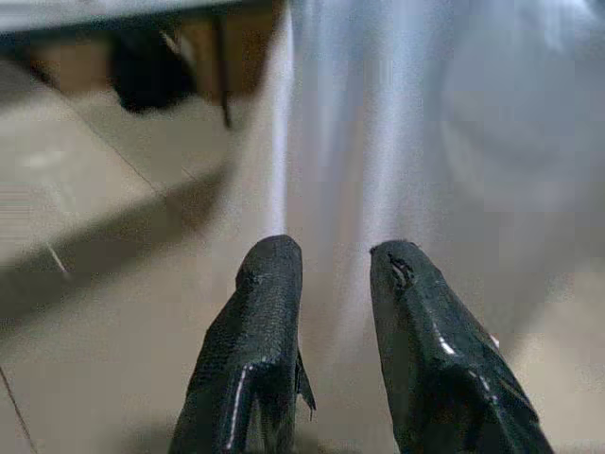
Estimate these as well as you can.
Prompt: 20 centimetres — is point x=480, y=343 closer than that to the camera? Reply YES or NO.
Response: YES

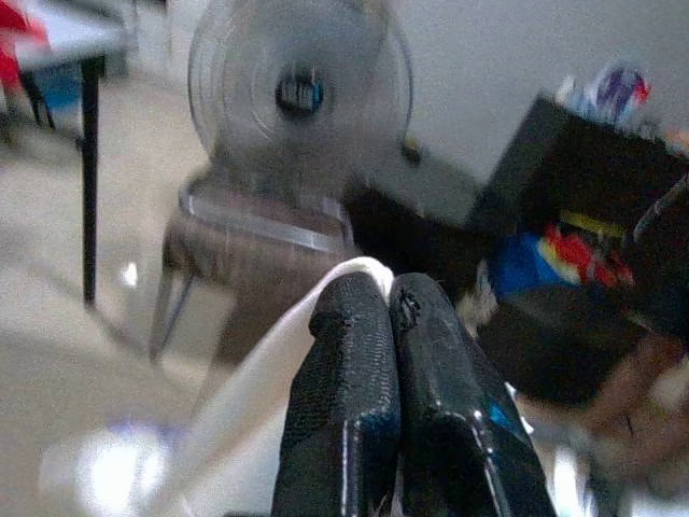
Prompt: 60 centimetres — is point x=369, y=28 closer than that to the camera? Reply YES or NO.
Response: NO

